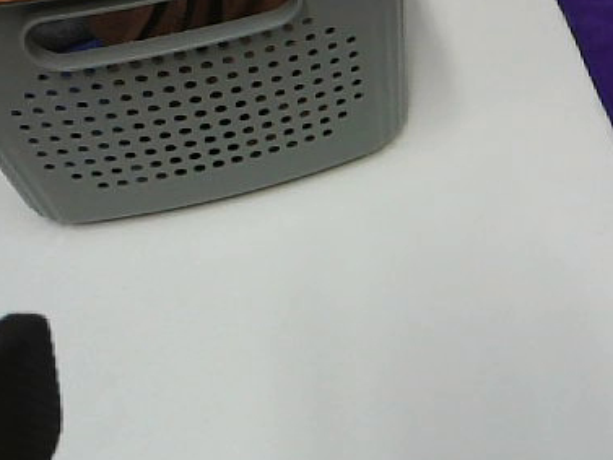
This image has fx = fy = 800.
distance camera to pixel [195, 34] - 37 cm
pixel [376, 46] depth from viewpoint - 41 cm
estimated 3D distance, pixel [433, 90] to pixel [490, 54] - 5 cm
pixel [433, 90] range from camera - 50 cm
camera range to pixel [374, 192] - 46 cm
estimated depth of pixel [537, 360] - 38 cm
